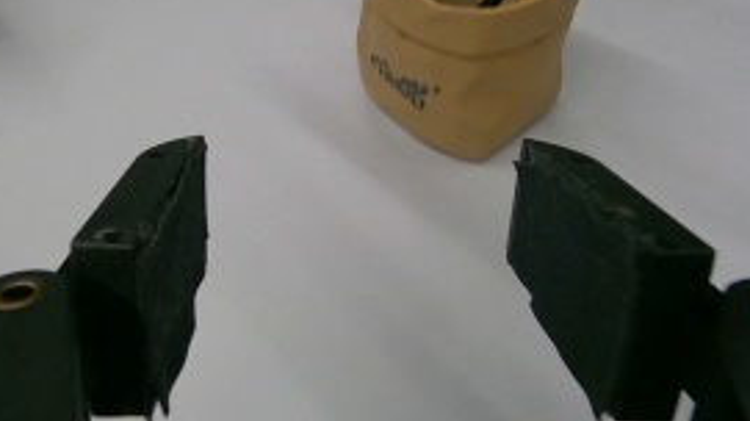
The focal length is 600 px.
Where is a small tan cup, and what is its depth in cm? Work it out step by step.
Position in the image: (458, 59)
Edges: (364, 6), (559, 45)
Size in the image = sqrt((559 - 364)**2 + (45 - 6)**2) = 199 px
Real size ~ 7.2 cm
Distance = focal length * real size / size in the image = 600 * 7.2 / 199 = 21.7 cm
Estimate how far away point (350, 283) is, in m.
0.218
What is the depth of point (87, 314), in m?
0.069
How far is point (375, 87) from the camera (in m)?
0.259
